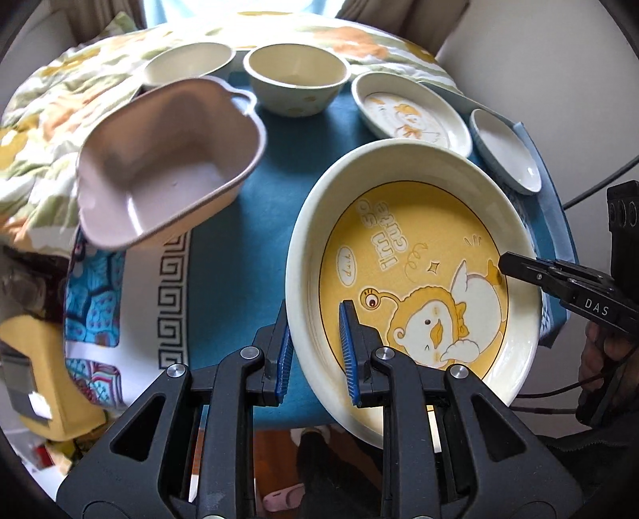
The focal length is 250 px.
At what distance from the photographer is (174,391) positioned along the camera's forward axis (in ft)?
0.187

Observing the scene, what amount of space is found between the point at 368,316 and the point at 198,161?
199 millimetres

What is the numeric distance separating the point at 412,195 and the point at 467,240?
0.059m

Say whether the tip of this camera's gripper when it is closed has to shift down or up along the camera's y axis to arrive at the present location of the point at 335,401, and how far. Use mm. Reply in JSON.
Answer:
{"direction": "down", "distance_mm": 32}

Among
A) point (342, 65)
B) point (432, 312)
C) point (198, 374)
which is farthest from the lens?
point (342, 65)

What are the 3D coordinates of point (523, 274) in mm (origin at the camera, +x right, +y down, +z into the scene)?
(157, 24, 141)

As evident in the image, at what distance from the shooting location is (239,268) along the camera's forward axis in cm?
17.8

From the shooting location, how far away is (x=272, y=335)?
3.59 inches

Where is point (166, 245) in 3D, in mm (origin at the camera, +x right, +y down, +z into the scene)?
(-125, 1, 172)

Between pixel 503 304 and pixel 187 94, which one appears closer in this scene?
pixel 503 304

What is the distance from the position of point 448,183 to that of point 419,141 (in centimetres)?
4.4

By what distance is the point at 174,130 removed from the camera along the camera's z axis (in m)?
0.195

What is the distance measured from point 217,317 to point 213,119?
173mm

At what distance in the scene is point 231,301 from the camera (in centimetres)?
16.7

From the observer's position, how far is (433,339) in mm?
137

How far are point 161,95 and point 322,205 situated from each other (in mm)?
196

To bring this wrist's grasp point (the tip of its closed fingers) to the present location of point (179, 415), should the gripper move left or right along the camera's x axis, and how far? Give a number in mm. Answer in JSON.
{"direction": "left", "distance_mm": 41}

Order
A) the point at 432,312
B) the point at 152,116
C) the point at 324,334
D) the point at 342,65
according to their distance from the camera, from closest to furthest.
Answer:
the point at 324,334
the point at 432,312
the point at 152,116
the point at 342,65

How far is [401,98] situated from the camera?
0.307 metres

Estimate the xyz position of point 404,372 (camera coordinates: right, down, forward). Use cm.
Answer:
(2.7, 4.2, 6.9)

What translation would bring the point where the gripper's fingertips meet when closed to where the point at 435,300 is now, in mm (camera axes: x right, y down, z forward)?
(76, 2, 16)

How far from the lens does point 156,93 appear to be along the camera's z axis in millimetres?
158

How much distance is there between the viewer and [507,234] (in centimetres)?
16.3

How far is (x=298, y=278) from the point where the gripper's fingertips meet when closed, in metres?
0.034

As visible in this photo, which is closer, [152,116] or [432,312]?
[432,312]

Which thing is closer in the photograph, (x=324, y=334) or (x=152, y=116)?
(x=324, y=334)

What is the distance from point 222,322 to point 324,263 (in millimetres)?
88
